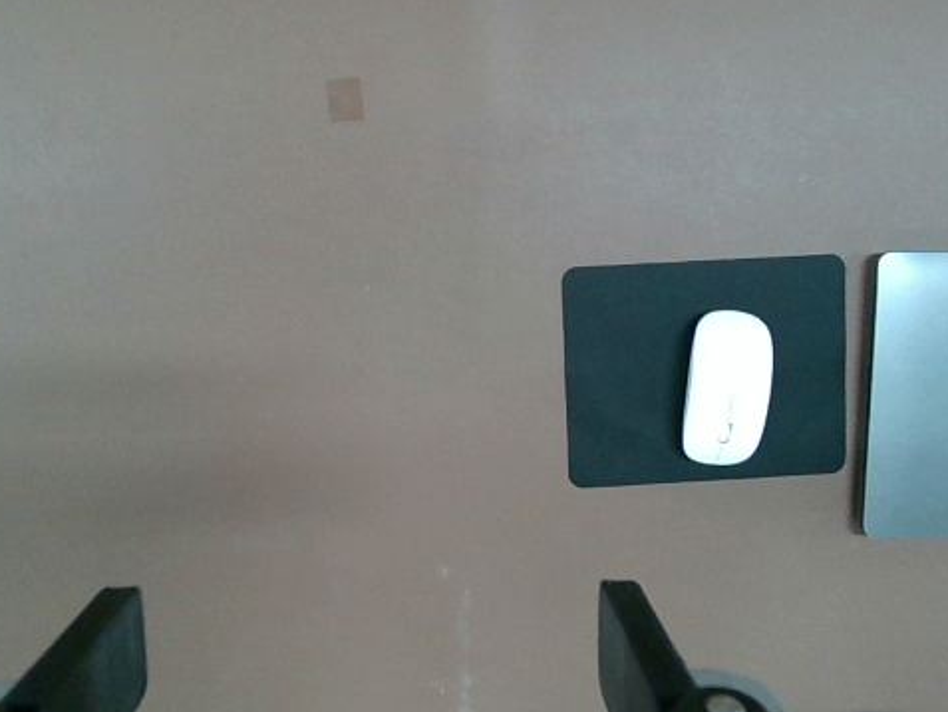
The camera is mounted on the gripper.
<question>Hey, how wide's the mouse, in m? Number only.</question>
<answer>0.061</answer>
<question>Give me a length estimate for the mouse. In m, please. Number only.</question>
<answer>0.111</answer>
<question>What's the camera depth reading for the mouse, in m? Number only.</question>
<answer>0.553</answer>
